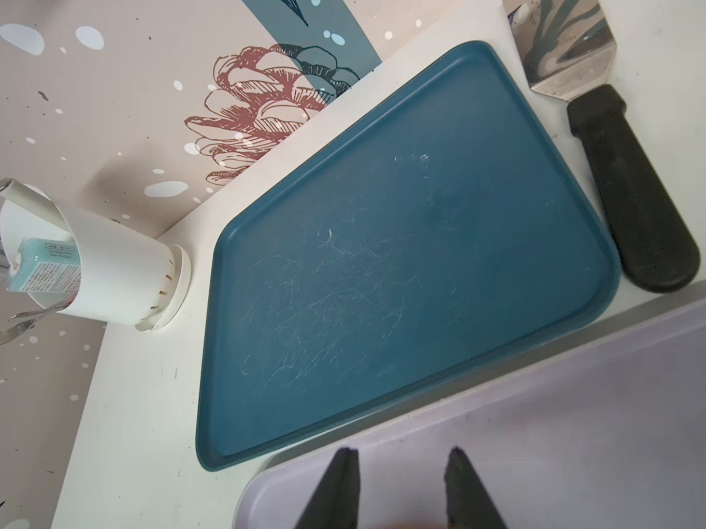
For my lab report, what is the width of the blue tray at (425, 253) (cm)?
That'd be about 38.1cm.
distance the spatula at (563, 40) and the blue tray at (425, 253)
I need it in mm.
approx 192mm
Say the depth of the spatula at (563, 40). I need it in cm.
Roughly 27.7cm from the viewpoint.
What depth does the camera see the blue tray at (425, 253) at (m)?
Somewhere near 0.273m.
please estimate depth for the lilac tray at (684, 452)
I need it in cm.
Depth: 15.9cm.
